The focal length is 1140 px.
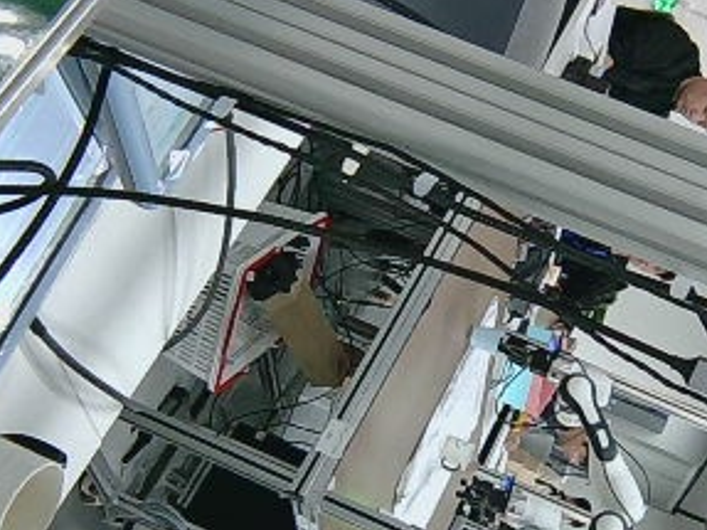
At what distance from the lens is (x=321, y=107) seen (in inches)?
21.60

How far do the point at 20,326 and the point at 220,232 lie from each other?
397 mm

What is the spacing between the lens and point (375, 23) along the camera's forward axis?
564 millimetres

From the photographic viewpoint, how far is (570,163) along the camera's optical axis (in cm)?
52.3

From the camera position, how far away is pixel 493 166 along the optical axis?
525 millimetres

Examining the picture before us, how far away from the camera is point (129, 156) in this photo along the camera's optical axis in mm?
860

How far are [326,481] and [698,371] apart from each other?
1790mm

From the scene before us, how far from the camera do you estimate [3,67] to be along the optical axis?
0.362 m

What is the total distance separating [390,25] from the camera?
563mm

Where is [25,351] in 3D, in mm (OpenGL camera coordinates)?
(-278, -75, -1015)

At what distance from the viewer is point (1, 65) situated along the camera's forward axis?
362 mm

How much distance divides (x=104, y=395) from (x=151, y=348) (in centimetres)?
8.8

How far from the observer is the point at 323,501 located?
2248 mm

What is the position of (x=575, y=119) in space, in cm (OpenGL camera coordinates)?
(10.3, 6.8, -53.2)

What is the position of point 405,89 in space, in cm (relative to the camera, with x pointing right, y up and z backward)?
(2.5, 8.1, -54.2)
